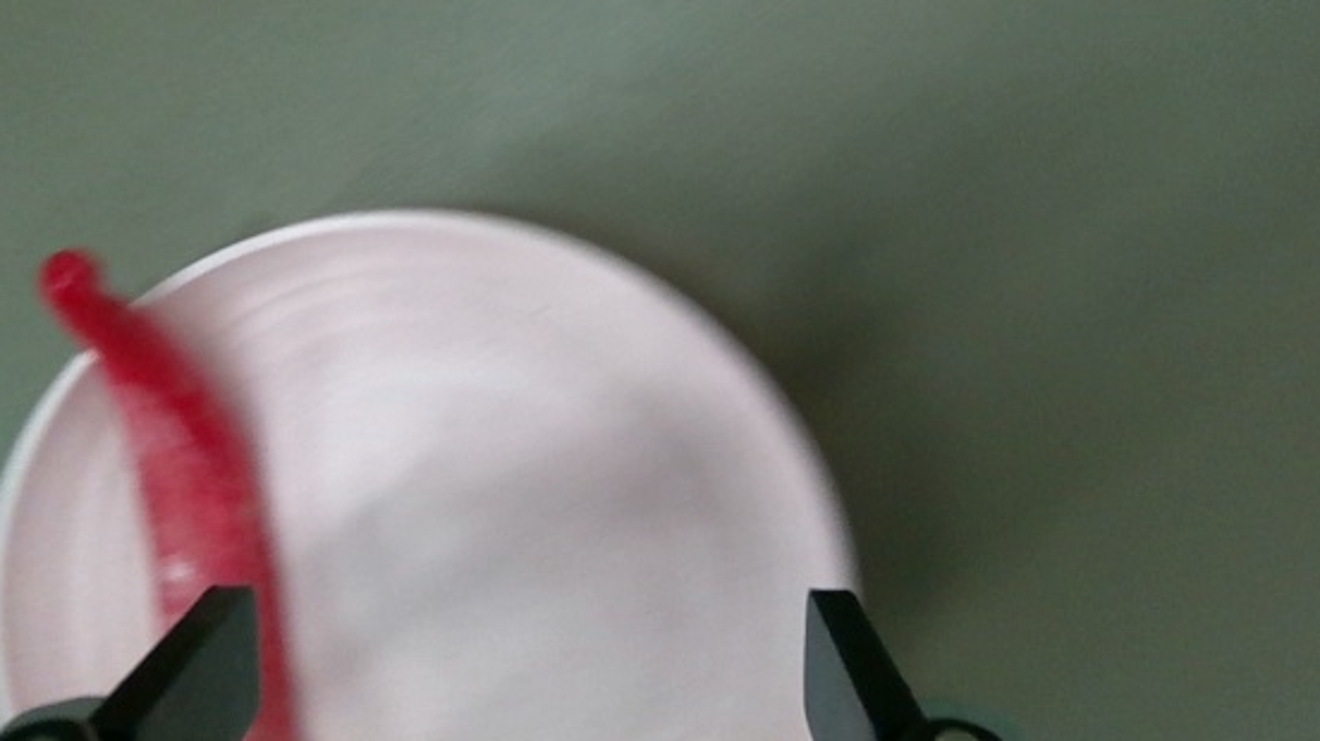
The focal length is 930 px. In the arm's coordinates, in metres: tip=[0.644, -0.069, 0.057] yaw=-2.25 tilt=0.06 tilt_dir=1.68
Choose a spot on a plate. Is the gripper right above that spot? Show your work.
Plate: pixel (539, 467)
Where the gripper would land: (560, 488)
Offset right in the picture ≈ -0.005 m
Offset up in the picture ≈ 0.005 m
Picture right, in the arm's axes = (cos(yaw), sin(yaw)) = (cos(-2.25), sin(-2.25)) = (-0.628, -0.778)
Picture up, in the arm's axes = (-sin(yaw), cos(yaw)) = (0.778, -0.628)
Move = offset right * picture right + offset up * picture up = -0.005 * (-0.628, -0.778) + 0.005 * (0.778, -0.628) = (0.007, 0.001) m
Goal = tip + move = (0.644, -0.069) + (0.007, 0.001) = (0.651, -0.068) m
Distance to move = sqrt(0.007^2 + 0.001^2) = 0.007 m
Lined up (within 0.02 m)? 0.007 < 0.02, so yes
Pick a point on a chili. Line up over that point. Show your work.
Chili: pixel (180, 491)
Where the gripper would land: (560, 488)
Offset right in the picture ≈ -0.082 m
Offset up in the picture ≈ 0.007 m
Picture right, in the arm's axes = (cos(yaw), sin(yaw)) = (cos(-2.25), sin(-2.25)) = (-0.628, -0.778)
Picture up, in the arm's axes = (-sin(yaw), cos(yaw)) = (0.778, -0.628)
Move = offset right * picture right + offset up * picture up = -0.082 * (-0.628, -0.778) + 0.007 * (0.778, -0.628) = (0.057, 0.059) m
Goal = tip + move = (0.644, -0.069) + (0.057, 0.059) = (0.701, -0.010) m
Distance to move = sqrt(0.057^2 + 0.059^2) = 0.082 m
Lined up already (within 0.02 m)? 0.082 >= 0.02, so no
